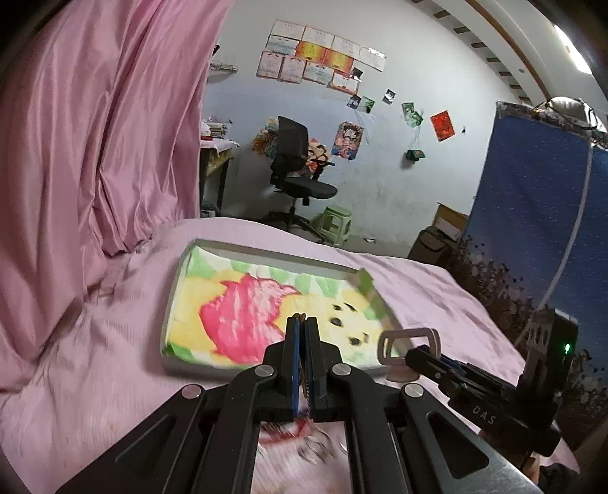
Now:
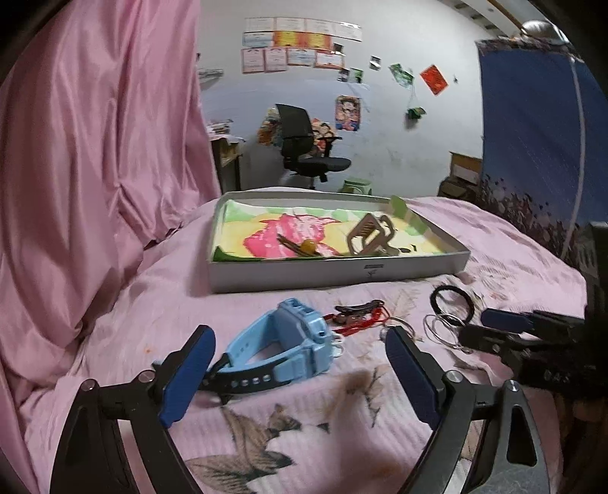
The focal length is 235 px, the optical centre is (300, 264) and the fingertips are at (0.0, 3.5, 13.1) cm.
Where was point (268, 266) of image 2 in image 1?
[213, 371]
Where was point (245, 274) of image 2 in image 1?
[193, 369]
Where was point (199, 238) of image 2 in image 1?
[159, 290]
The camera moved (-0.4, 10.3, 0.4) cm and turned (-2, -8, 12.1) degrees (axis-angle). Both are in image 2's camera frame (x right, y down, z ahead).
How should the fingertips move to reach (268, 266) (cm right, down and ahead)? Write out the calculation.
In image 1: (213, 371)
Lens distortion: too large to triangulate
Depth: about 20.6 cm
Right of the camera = (x - centre x) * depth / focal length = (268 - 300) * 20.6 / 235 = -2.8 cm
Down from the camera = (y - centre y) * depth / focal length = (266 - 264) * 20.6 / 235 = 0.2 cm
Offset = (right, down, depth) - fingertips = (-2.8, 0.2, 20.6) - (0.0, 3.5, 13.1) = (-2.8, -3.3, 7.5) cm
If I closed now, would that point be between the fingertips? no
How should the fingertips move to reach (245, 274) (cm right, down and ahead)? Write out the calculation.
In image 1: (193, 369)
Lens distortion: too large to triangulate
Depth: about 20.6 cm
Right of the camera = (x - centre x) * depth / focal length = (245 - 300) * 20.6 / 235 = -4.8 cm
Down from the camera = (y - centre y) * depth / focal length = (274 - 264) * 20.6 / 235 = 0.9 cm
Offset = (right, down, depth) - fingertips = (-4.8, 0.9, 20.6) - (0.0, 3.5, 13.1) = (-4.8, -2.6, 7.5) cm
If I closed now, would that point be between the fingertips? no
